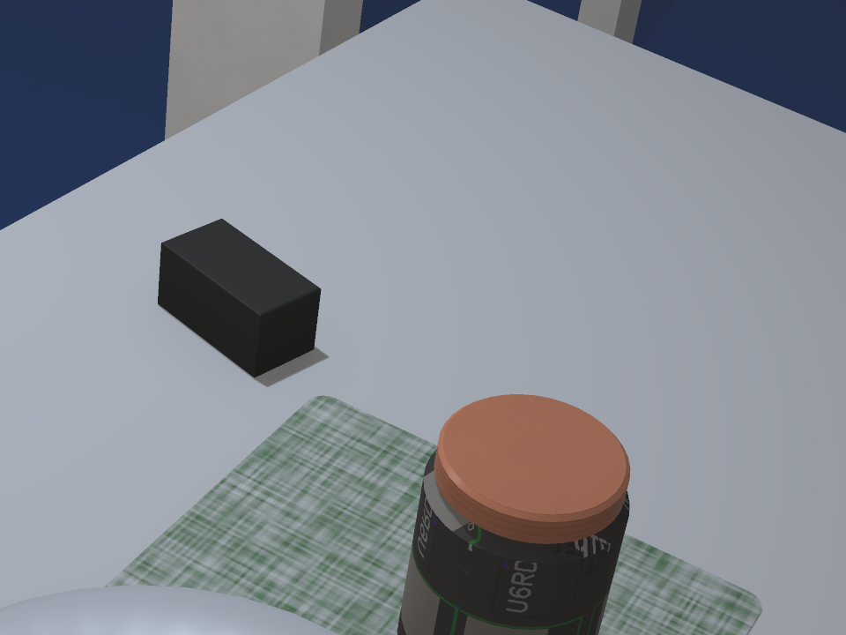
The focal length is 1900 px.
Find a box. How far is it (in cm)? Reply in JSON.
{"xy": [238, 296], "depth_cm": 91.7}
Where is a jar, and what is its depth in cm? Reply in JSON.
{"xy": [517, 522], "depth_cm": 70.8}
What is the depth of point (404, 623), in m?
0.776
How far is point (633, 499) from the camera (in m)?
0.894
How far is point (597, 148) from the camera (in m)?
1.158
